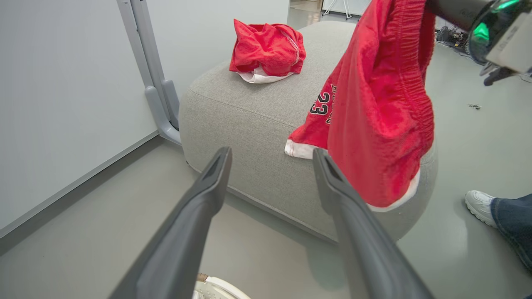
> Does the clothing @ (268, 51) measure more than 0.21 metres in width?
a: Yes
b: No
b: No
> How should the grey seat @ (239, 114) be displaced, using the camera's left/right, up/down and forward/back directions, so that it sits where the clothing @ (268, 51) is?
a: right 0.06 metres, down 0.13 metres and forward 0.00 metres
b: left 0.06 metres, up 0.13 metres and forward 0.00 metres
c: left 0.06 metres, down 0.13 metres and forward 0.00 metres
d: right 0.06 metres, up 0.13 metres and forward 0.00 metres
d: right 0.06 metres, up 0.13 metres and forward 0.00 metres
